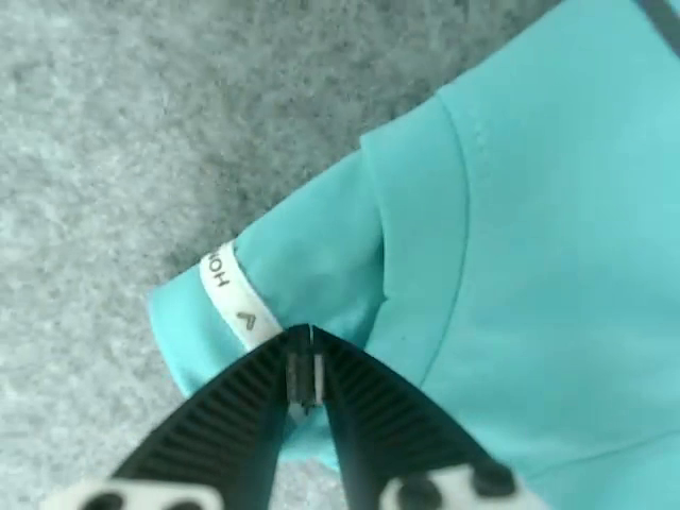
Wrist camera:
Query: Which is nearest the camera out of point [350, 234] and point [460, 481]?
Result: point [460, 481]
Query: Is point [351, 184] less than 18 centimetres away from where the picture was taken?
Result: Yes
Query: How far back from the lens is point [621, 163] in cm?
Result: 13.6
Query: Between point [355, 203] and point [319, 372], which is at greater depth?
Result: point [355, 203]
Query: How far off is point [355, 203] from point [460, 481] in cm?
Result: 8.6
Query: Say the depth of point [636, 173]. (in cm)
Result: 13.7
Query: how far between point [319, 372] and point [621, 163]
(in cm)
Result: 10.2
